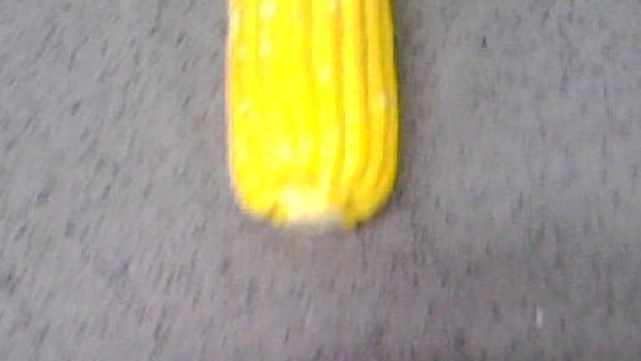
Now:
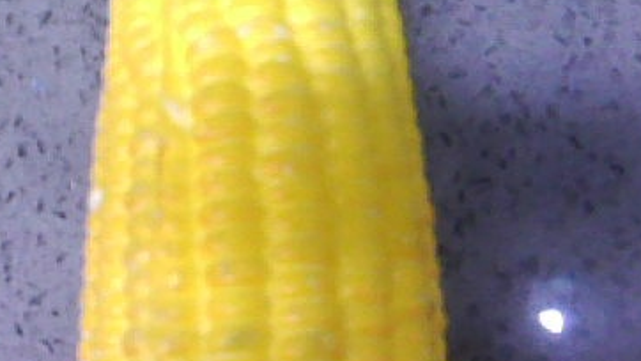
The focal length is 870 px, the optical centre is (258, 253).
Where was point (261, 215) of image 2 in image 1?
out of view
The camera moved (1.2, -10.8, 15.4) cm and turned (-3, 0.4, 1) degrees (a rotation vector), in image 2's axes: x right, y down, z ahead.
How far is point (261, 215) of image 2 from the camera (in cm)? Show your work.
In image 1: out of view, so can't triangulate
Depth by eye ≈ 9.8 cm
